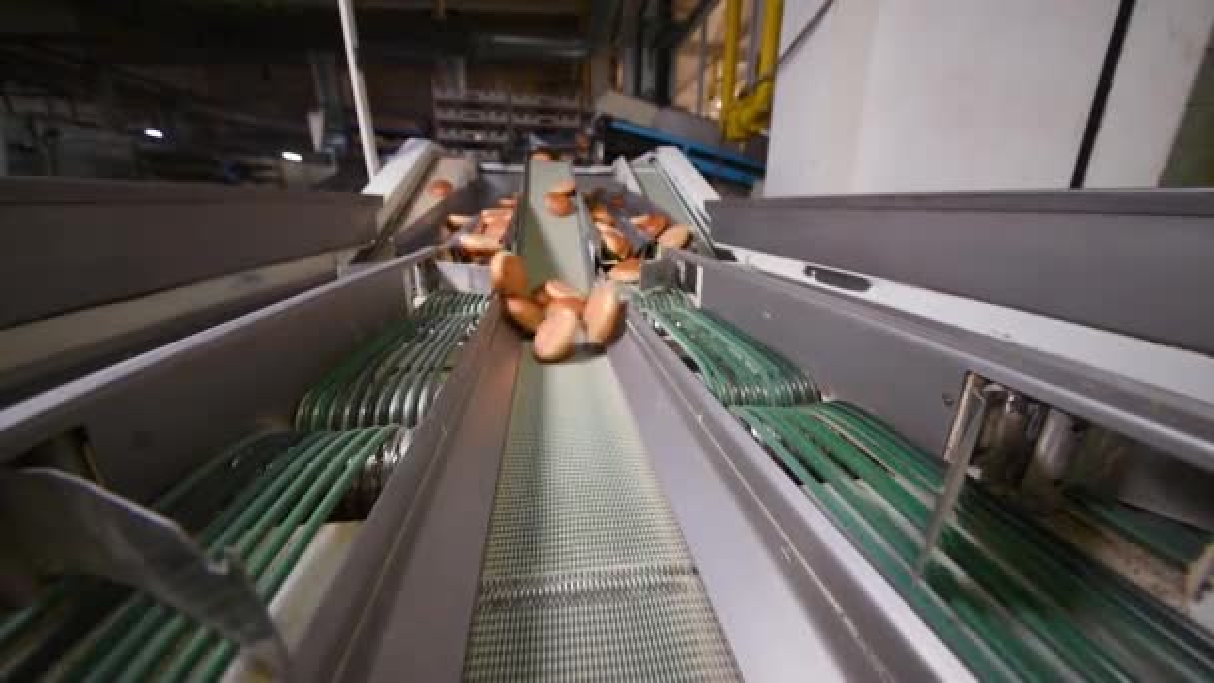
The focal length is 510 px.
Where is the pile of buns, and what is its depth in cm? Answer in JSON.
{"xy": [556, 310], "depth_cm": 109.3}
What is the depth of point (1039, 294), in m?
0.619
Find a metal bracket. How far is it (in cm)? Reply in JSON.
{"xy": [957, 460], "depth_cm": 40.0}
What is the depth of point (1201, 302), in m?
0.494
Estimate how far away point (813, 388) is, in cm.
75.9
